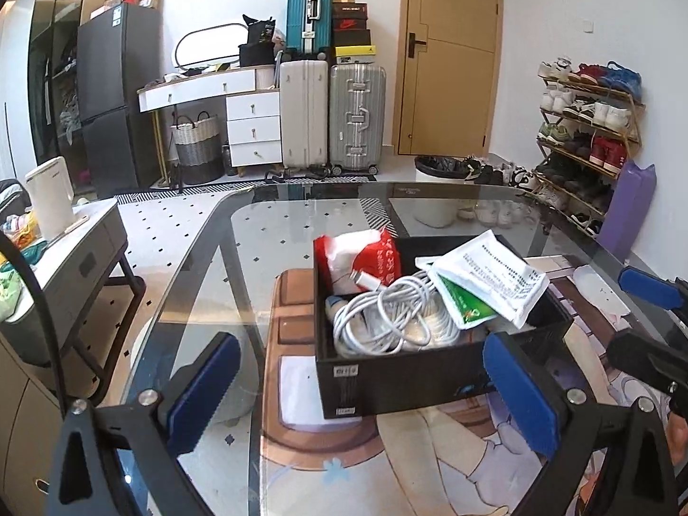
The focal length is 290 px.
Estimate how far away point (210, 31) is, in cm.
145.0
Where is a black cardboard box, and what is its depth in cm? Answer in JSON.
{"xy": [407, 380], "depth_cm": 15.5}
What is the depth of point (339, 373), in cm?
14.1
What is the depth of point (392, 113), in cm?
212.9
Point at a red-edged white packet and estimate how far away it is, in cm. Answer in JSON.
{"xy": [370, 252], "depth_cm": 21.3}
